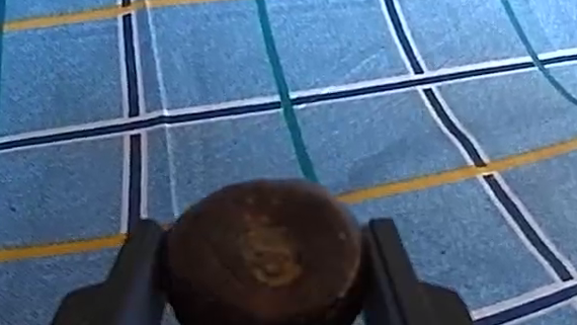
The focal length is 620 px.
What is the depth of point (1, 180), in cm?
27.7
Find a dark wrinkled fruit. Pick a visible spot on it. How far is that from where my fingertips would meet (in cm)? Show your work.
Where the fingertips would meet: at (261, 241), depth ≈ 13.1 cm
Dark wrinkled fruit: at (265, 262), depth ≈ 10.3 cm
Ahead = object depth - fingertip depth = 10.3 - 13.1 = -2.8 cm
Right of the fingertips ≈ 0.1 cm
Down from the fingertips ≈ -0.4 cm
Total distance = √(ahead² + right² + down²) = √((-2.8)² + 0.1² + (-0.4)²) = 2.8 cm
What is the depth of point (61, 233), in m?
0.25
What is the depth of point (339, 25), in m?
0.36
